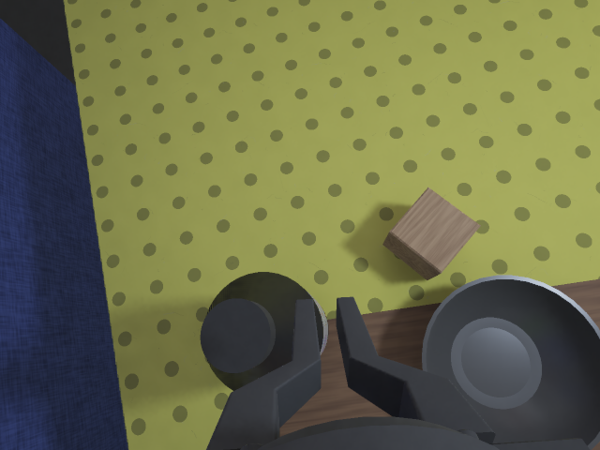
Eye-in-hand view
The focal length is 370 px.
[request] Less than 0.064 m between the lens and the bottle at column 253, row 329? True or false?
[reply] false
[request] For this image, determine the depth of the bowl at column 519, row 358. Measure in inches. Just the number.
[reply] 11.7
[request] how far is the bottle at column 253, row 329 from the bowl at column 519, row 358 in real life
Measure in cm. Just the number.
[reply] 25.1
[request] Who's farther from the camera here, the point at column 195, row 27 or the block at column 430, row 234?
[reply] point at column 195, row 27
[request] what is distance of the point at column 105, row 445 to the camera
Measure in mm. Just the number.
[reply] 600
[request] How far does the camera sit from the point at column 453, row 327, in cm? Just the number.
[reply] 30.3
